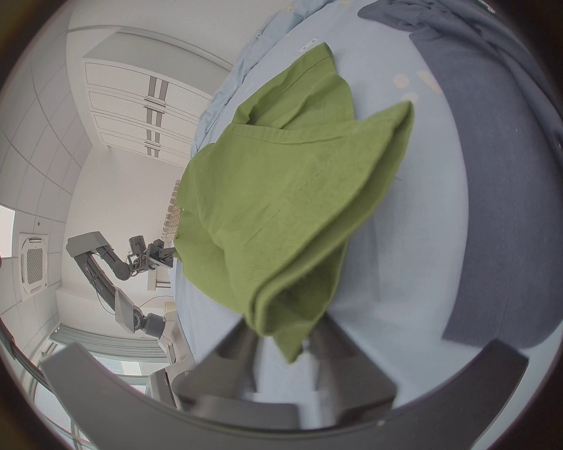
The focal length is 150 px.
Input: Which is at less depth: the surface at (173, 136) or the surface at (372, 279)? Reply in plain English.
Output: The surface at (372, 279), by the look of it.
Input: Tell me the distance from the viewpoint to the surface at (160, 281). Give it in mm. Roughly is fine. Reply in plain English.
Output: 2553 millimeters or so.
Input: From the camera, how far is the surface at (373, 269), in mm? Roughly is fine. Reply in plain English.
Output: It's about 61 millimeters away.
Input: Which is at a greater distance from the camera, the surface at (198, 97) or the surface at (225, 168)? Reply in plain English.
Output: It's the surface at (198, 97).
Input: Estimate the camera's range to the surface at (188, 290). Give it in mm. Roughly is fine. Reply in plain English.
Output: Somewhere near 303 millimeters.
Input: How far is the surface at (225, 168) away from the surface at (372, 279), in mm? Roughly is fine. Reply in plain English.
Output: About 184 millimeters apart.
